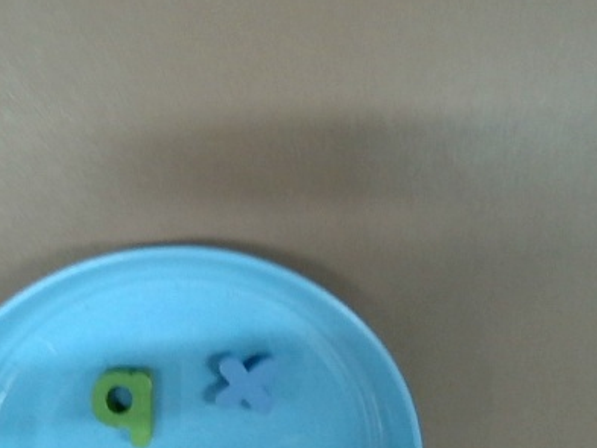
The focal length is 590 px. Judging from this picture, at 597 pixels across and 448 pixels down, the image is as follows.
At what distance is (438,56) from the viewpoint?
0.246 meters

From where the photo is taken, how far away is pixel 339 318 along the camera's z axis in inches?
8.82

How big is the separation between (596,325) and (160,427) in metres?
0.201

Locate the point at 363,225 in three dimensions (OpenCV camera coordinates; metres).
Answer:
(0.027, 0.001, 0.249)

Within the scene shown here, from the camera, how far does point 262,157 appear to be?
0.237 metres

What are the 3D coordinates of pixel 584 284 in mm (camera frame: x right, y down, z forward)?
(127, 28, 272)

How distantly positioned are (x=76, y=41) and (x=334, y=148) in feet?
0.348

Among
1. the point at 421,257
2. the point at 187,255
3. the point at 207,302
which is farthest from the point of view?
the point at 421,257

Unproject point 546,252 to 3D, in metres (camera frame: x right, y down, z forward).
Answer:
(0.107, 0.013, 0.266)

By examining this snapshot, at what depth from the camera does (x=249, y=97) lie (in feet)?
0.766

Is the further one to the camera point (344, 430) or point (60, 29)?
point (344, 430)

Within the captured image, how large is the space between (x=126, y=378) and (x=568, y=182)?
0.665 feet

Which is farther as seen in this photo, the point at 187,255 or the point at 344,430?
the point at 344,430

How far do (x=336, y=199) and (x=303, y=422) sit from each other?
9.6cm

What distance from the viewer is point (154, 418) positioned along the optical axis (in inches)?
9.18

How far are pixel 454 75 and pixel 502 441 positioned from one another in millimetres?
166

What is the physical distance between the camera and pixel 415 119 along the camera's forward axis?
24.7 centimetres

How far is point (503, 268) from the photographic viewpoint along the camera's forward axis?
26.3 centimetres

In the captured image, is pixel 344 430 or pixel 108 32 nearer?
pixel 108 32

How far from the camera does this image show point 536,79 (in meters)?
0.255

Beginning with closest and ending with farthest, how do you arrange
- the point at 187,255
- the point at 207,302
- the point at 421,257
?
the point at 187,255 < the point at 207,302 < the point at 421,257

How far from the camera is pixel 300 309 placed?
0.763ft

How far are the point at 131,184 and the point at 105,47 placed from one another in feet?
0.168
